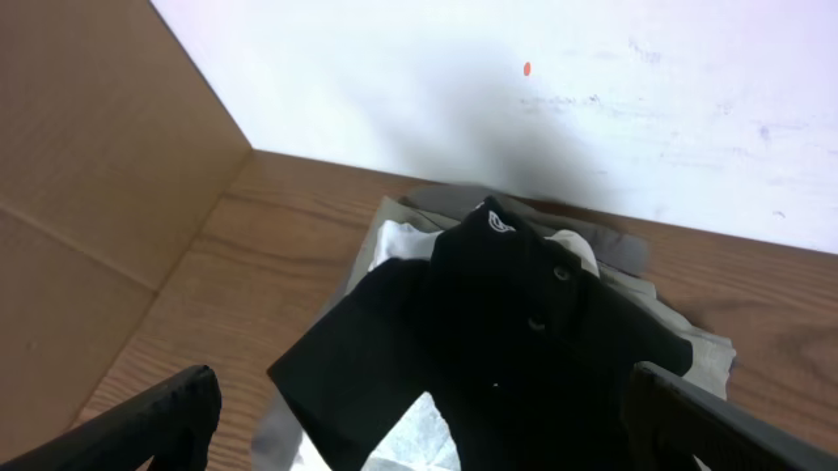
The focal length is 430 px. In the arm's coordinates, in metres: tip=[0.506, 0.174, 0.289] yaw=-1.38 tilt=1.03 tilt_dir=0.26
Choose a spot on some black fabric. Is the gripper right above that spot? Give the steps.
Black fabric: pixel (490, 327)
Spot straight below the gripper: (453, 456)
Offset right in the picture ≈ 0.025 m
Offset up in the picture ≈ 0.066 m
Picture right, in the arm's axes = (cos(yaw), sin(yaw)) = (cos(-1.38), sin(-1.38)) = (0.190, -0.982)
Picture up, in the arm's axes = (-sin(yaw), cos(yaw)) = (0.982, 0.190)
Move = offset right · picture right + offset up · picture up = 0.025 · (0.190, -0.982) + 0.066 · (0.982, 0.190) = (0.070, -0.012) m
New position = tip + move = (0.506, 0.174) + (0.070, -0.012) = (0.576, 0.162) m
Distance to move = √(0.070² + (-0.012)²) = 0.071 m
Lined up (within 0.02 m)? 0.071 ≥ 0.02, so no
